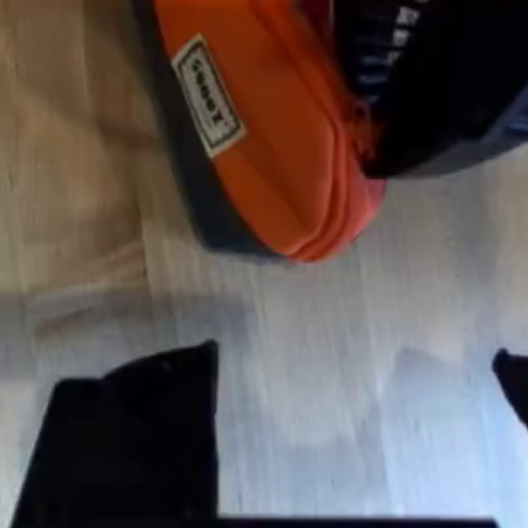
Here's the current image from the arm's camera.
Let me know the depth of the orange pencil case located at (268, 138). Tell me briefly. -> I'd say 20.1 cm.
